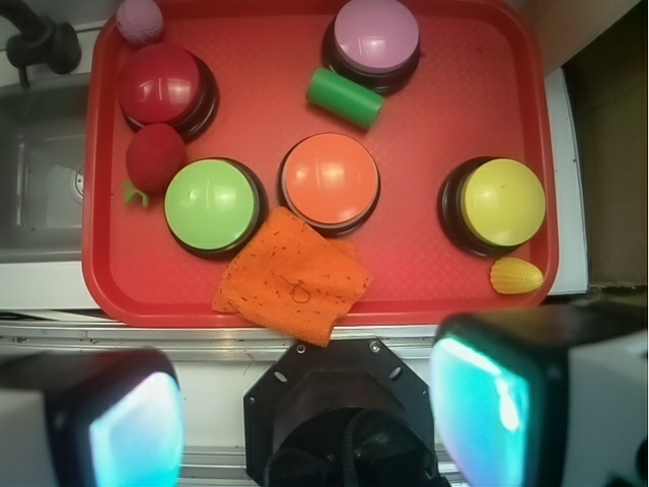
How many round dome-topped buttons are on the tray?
Five
So how far away from us is pixel (93, 83) in this picture? Use a full sentence.
Along the camera's viewing axis, pixel (93, 83) is 27.9 centimeters out.
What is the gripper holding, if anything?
The gripper is open and isn't holding anything.
What's the distance from my viewpoint to the spot located at (155, 156)? Use a full sentence.
Seen from the camera, the spot located at (155, 156) lies at a depth of 24.9 centimeters.
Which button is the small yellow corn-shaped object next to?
The yellow button
